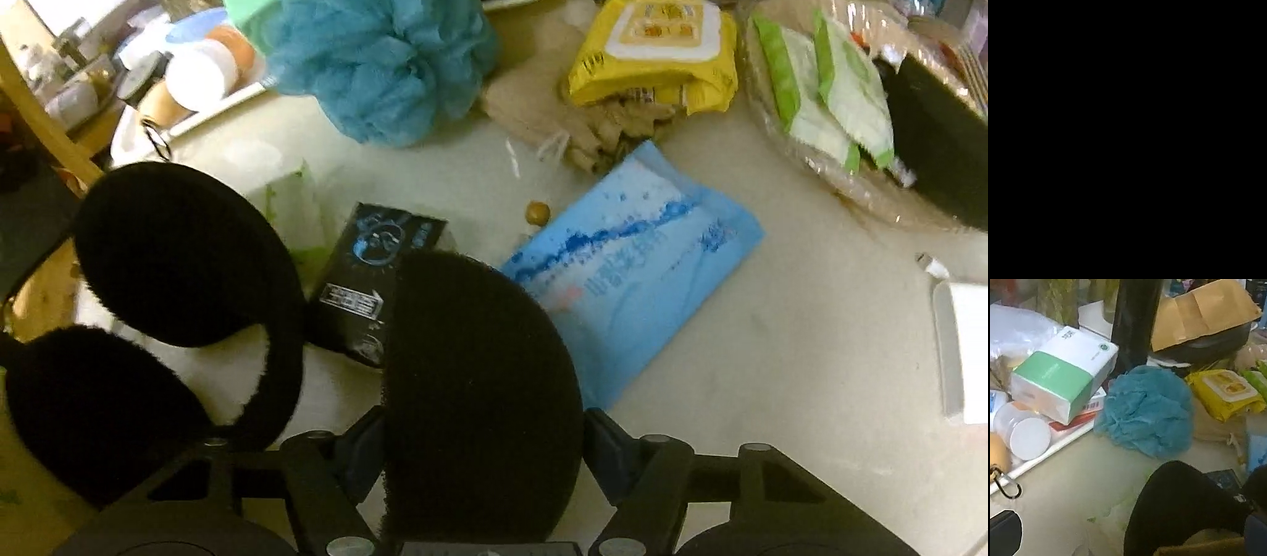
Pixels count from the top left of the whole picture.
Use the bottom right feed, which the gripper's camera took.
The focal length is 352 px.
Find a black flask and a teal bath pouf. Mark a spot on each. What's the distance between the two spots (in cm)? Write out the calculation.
Black flask: pixel (1137, 308), depth ~ 48.7 cm
Teal bath pouf: pixel (1147, 412), depth ~ 40.9 cm
Gap in the image plane ~ 15.7 cm
Depth gap = 48.7 - 40.9 = 7.8 cm
Straight-line distance = sqrt(gap in the image plane**2 + depth gap**2) = sqrt(15.7**2 + 7.8**2) = 17.5 cm
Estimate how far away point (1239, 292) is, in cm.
59.0
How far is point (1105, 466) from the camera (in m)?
0.43
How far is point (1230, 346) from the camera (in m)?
0.64
